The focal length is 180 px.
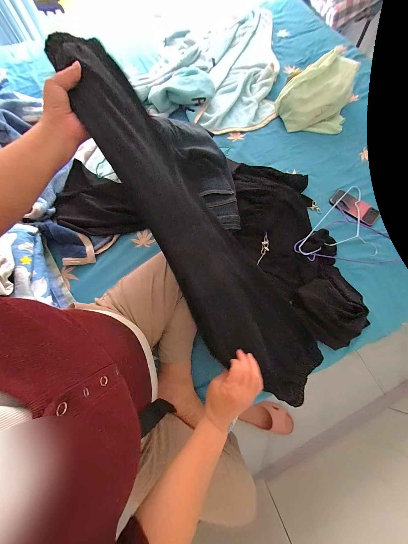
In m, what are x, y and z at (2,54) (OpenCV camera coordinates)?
(-1.071, -1.152, 0.974)

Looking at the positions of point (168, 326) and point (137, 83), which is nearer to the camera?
point (168, 326)

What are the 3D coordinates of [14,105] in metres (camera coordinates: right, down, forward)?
(-0.737, -0.648, 0.715)

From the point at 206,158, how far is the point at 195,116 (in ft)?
1.156

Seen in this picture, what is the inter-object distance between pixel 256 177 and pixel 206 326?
0.537 m

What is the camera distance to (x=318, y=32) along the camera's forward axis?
941 millimetres

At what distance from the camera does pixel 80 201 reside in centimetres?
63.9

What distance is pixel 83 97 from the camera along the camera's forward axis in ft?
1.095

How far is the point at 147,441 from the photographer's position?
0.372 m

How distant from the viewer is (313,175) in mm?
698

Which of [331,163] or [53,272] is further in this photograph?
[331,163]

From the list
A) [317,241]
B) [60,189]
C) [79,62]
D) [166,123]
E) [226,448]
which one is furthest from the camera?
[60,189]

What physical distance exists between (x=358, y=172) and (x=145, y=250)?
850 mm

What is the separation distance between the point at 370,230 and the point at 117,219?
85.7 centimetres

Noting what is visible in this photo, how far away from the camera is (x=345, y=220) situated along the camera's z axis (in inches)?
24.69

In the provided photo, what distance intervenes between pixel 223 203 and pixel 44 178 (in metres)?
0.439

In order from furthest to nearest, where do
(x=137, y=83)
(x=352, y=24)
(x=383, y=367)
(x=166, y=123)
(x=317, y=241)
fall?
(x=352, y=24)
(x=383, y=367)
(x=137, y=83)
(x=317, y=241)
(x=166, y=123)

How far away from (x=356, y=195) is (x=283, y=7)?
3.961 feet

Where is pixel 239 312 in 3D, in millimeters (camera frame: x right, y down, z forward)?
(97, 111, 507)

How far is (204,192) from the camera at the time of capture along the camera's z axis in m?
0.580

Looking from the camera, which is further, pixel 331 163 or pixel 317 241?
pixel 331 163

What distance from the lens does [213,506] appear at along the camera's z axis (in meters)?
0.393

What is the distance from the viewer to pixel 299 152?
28.99 inches
